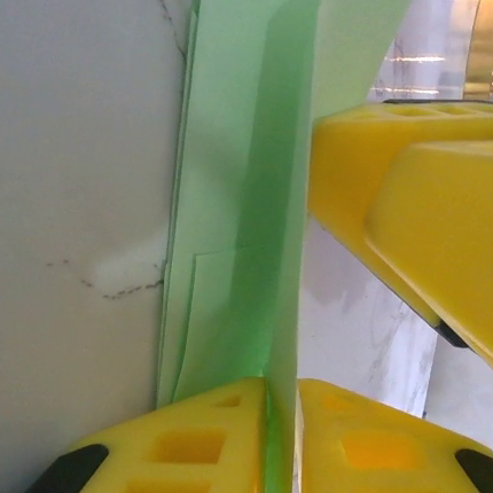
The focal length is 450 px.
Operator: Calculate the gripper-frame translation, excluding approach, that aligns the gripper with the thin pale green paper at pixel (241, 195). [centimeters]
Robot: left by 0.8 cm / up by 4.1 cm
Operator: At what distance from the camera does the thin pale green paper at pixel (241, 195) appear? [centimeters]
Robot: 8.7 cm
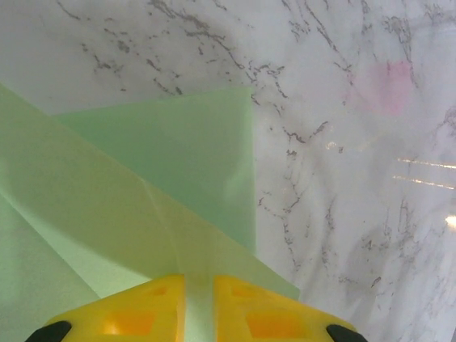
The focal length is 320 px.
Operator: Calculate the gripper-frame translation, excluding approach, that aligns the gripper with the green paper at pixel (189, 143). [centimeters]
Robot: left by 0.3 cm / up by 3.8 cm
Operator: At what distance from the camera does the green paper at pixel (189, 143) appear? [centimeters]
Robot: 9.6 cm
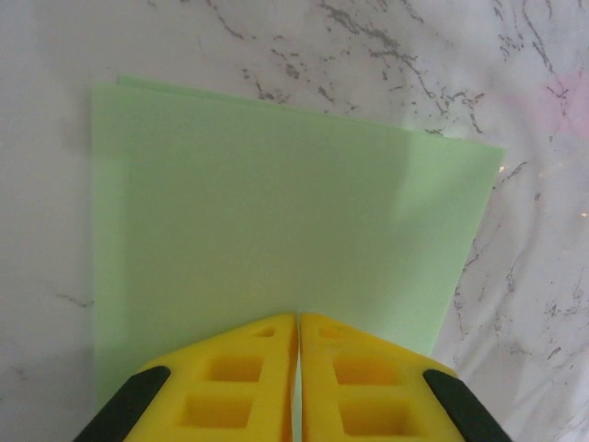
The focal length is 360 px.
Operator: Calculate the gripper-frame translation, excluding approach, that aligns the gripper with the green sheet at pixel (244, 211). [centimeters]
Robot: left by 1.1 cm / up by 3.8 cm
Operator: At what distance from the camera does the green sheet at pixel (244, 211) appear? [centimeters]
Robot: 7.3 cm
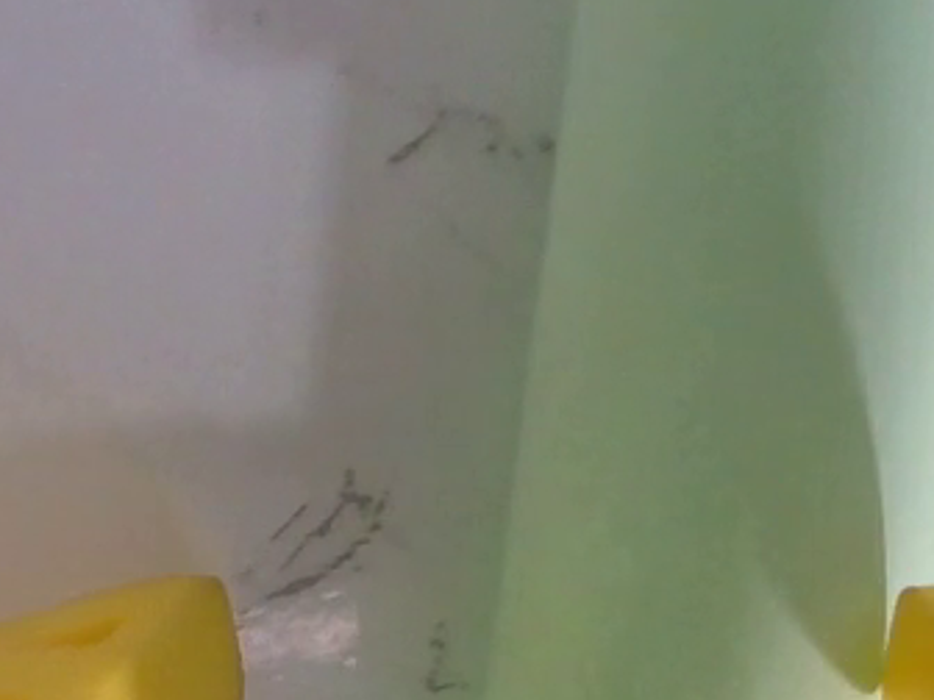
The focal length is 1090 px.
Operator: Calculate the gripper-frame translation, excluding approach, that aligns the gripper with the thin pale green paper at pixel (818, 354). [centimeters]
Robot: right by 2.6 cm / up by 1.4 cm
Operator: At what distance from the camera does the thin pale green paper at pixel (818, 354) appear? [centimeters]
Robot: 11.0 cm
